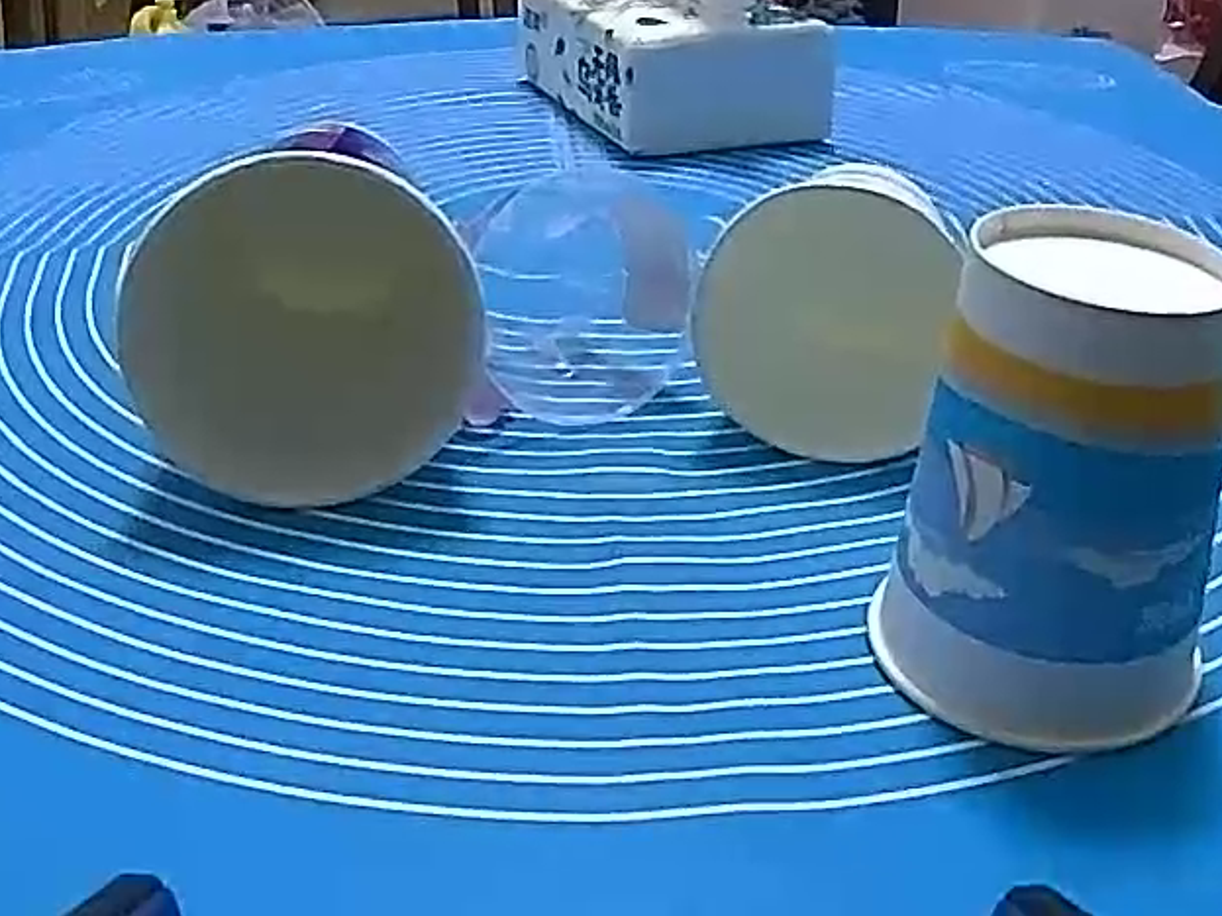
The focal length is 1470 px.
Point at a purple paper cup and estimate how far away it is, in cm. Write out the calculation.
Pixel: (297, 322)
Opposite edges: (116, 328), (483, 328)
Apparent size = 483 − 116 = 367 px
Real size ≈ 8.1 cm
Depth = focal length × real size ÷ apparent size = 1470 × 8.1 ÷ 367 = 32.4 cm
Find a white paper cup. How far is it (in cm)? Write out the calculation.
Pixel: (826, 312)
Opposite edges: (784, 455), (854, 165)
Apparent size = √((854 − 784)² + (455 − 165)²) = 298 px
Real size ≈ 7.2 cm
Depth = focal length × real size ÷ apparent size = 1470 × 7.2 ÷ 298 = 35.5 cm
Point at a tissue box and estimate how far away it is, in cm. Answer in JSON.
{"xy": [679, 57], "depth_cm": 53.6}
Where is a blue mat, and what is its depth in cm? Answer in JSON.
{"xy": [2, 803], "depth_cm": 24.6}
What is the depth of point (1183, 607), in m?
0.256
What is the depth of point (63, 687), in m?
0.275
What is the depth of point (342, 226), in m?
0.306
